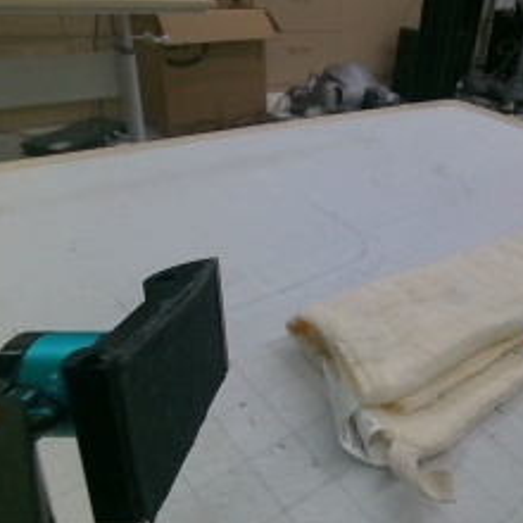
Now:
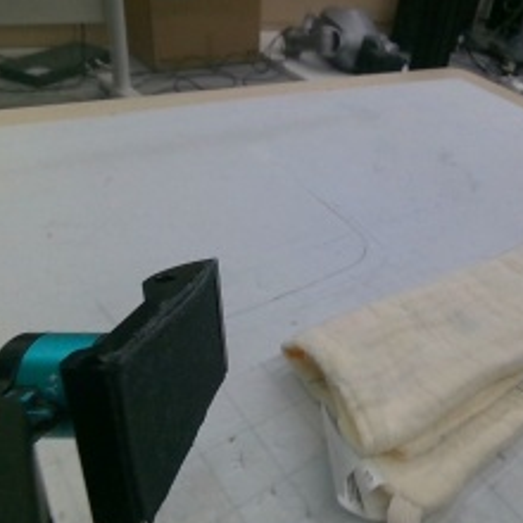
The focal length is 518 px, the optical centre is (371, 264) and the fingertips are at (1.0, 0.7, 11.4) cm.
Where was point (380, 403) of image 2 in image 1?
[378, 361]
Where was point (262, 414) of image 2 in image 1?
[270, 384]
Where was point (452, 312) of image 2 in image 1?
[446, 288]
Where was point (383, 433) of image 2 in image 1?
[382, 385]
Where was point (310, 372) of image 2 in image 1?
[313, 345]
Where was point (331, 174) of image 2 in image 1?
[332, 190]
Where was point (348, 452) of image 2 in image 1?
[348, 401]
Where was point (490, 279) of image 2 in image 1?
[483, 260]
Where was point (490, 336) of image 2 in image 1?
[483, 304]
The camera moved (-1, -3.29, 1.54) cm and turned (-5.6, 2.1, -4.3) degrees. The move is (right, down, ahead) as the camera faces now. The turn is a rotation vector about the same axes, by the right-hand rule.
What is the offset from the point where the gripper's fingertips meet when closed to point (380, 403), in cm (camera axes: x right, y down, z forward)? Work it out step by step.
Same point in image 1: (378, 361)
Lens distortion: small
Without the rotation = (378, 361) rotated by (5.6, -2.1, 4.3) degrees = (354, 309)
Shift in y = 309 - 403 = -94 px
Pixels from centre = 309 - 264 = 45 px
Depth = (focal length * move down - pixels from centre * move ahead) / shift = (518 * (-3.29) - 45 * 1.54) / (-94) = (-1704.22 - 69.3) / (-94) = -1773.52 / (-94) = 18.9 cm
Right of the camera = (x - centre x) * depth / focal length = (380 - 371) * 18.9 / 518 = 0.3 cm
Down from the camera = (y - centre y) * depth / focal length = (403 - 264) * 18.9 / 518 = 5.1 cm
From the fingertips = (right, down, depth) - fingertips = (0.3, 5.1, 18.9) - (1.0, 0.7, 11.4) = (-0.7, 4.4, 7.5) cm
If I closed now, would that point be between the fingertips? no
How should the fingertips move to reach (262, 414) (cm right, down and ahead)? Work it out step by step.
Same point in image 1: (270, 384)
Lens distortion: small
Without the rotation = (270, 384) rotated by (5.6, -2.1, 4.3) degrees = (245, 324)
Shift in y = 324 - 414 = -90 px
Pixels from centre = 324 - 264 = 60 px
Depth = (focal length * move down - pixels from centre * move ahead) / shift = (518 * (-3.29) - 60 * 1.54) / (-90) = (-1704.22 - 92.4) / (-90) = -1796.62 / (-90) = 20.0 cm
Right of the camera = (x - centre x) * depth / focal length = (262 - 371) * 20.0 / 518 = -4.2 cm
Down from the camera = (y - centre y) * depth / focal length = (414 - 264) * 20.0 / 518 = 5.8 cm
From the fingertips = (right, down, depth) - fingertips = (-4.2, 5.8, 20.0) - (1.0, 0.7, 11.4) = (-5.2, 5.1, 8.6) cm
If I closed now, would that point be between the fingertips? no
